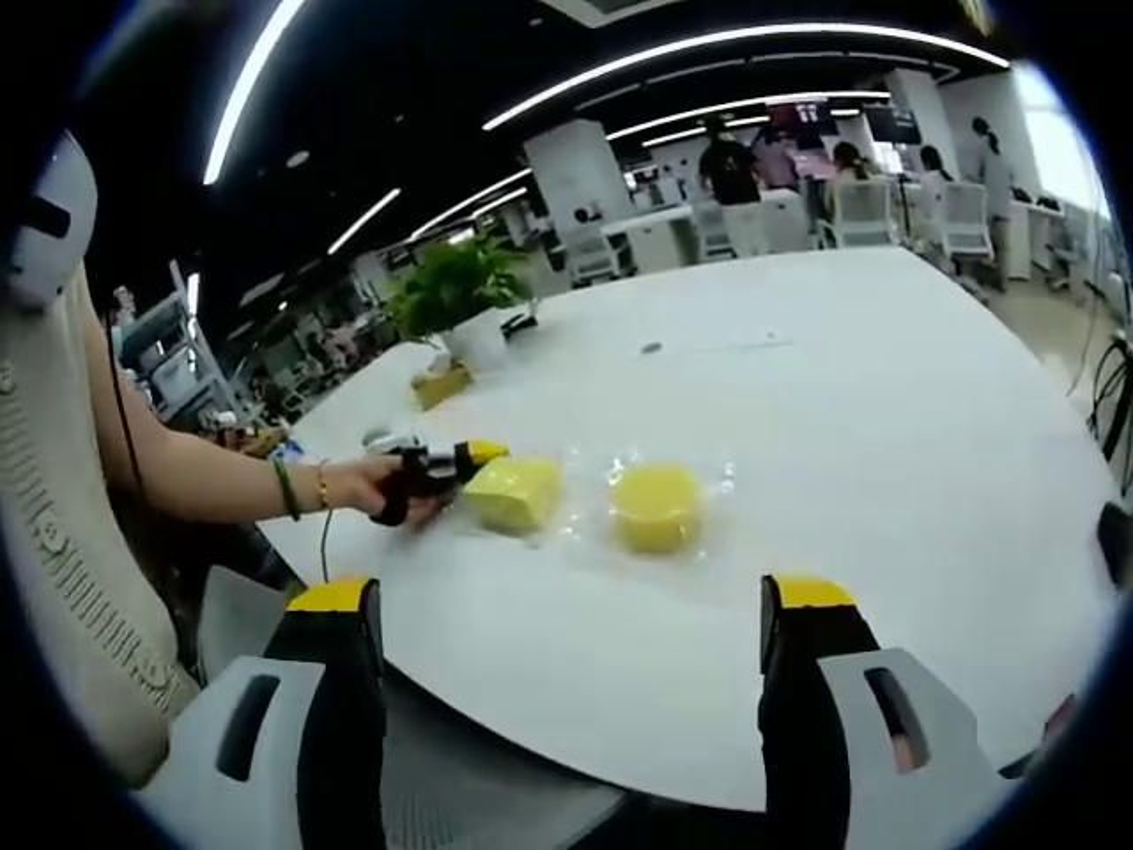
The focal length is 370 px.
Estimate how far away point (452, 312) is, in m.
0.796
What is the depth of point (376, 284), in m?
4.659
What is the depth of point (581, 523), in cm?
36.4
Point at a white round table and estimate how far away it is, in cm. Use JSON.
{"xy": [852, 441], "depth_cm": 29.9}
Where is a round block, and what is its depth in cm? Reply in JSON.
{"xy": [654, 507], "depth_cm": 29.7}
